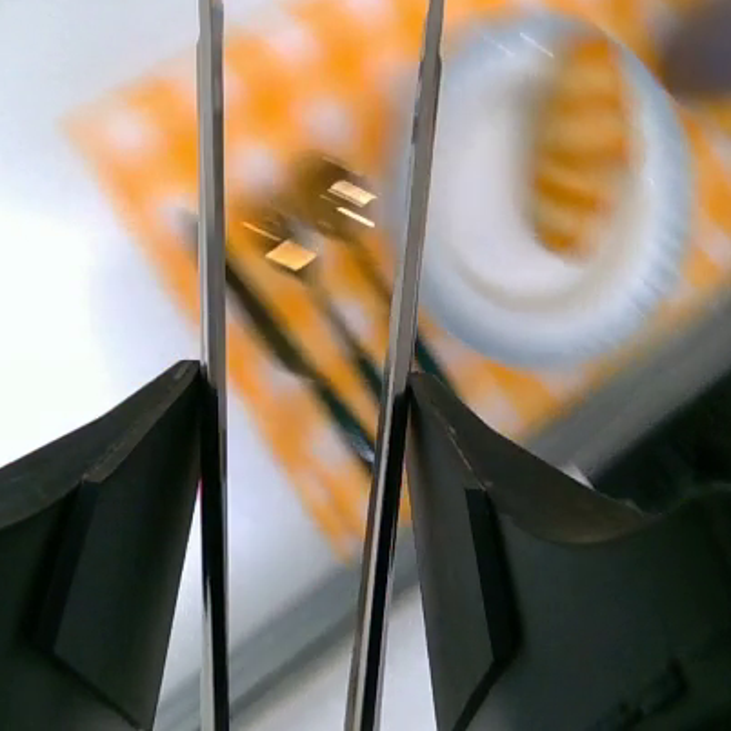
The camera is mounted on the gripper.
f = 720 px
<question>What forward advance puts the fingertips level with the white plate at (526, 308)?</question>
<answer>191 mm</answer>
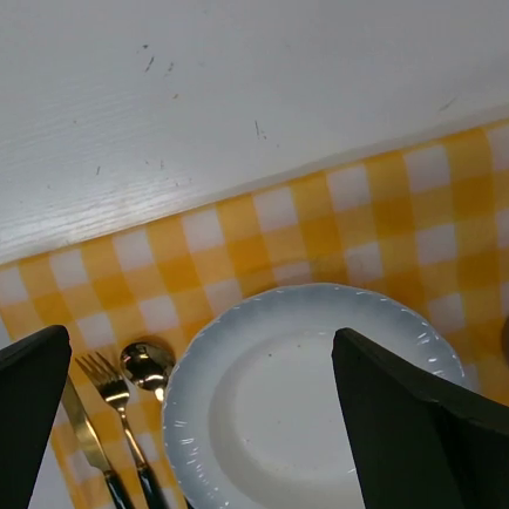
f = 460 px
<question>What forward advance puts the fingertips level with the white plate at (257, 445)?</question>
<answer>45 mm</answer>
